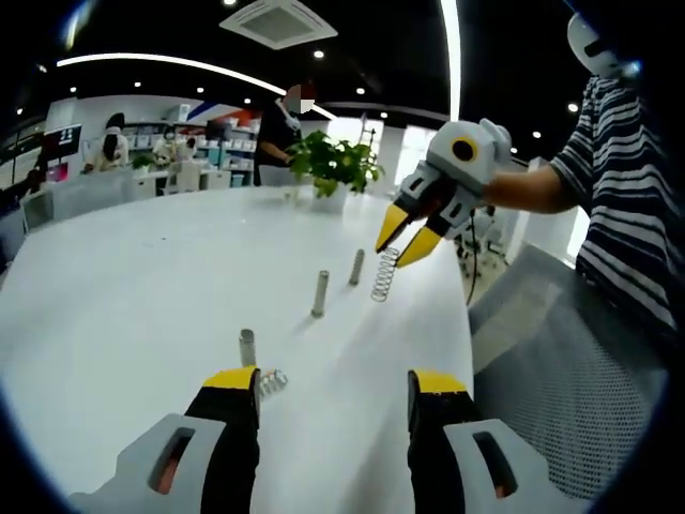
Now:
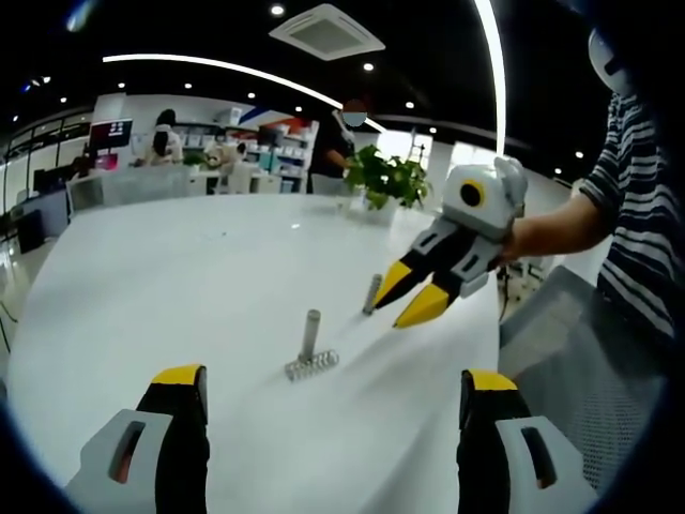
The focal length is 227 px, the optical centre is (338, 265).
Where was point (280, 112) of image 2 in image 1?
[229, 106]
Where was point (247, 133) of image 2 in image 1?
[196, 129]
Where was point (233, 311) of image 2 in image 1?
[172, 328]
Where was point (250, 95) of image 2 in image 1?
[199, 90]
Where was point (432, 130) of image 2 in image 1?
[384, 115]
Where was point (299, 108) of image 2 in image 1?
[247, 100]
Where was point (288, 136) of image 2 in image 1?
[237, 129]
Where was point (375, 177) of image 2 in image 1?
[322, 163]
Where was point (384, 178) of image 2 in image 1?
[333, 164]
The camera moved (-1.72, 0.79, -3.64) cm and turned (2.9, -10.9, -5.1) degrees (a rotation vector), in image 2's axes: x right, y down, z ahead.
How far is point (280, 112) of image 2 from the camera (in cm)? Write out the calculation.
Match in image 1: (229, 106)
Lens distortion: too large to triangulate
Depth ≈ 443.5 cm
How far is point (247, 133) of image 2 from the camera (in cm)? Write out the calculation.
Match in image 1: (196, 129)
Lens distortion: too large to triangulate
Depth ≈ 428.2 cm
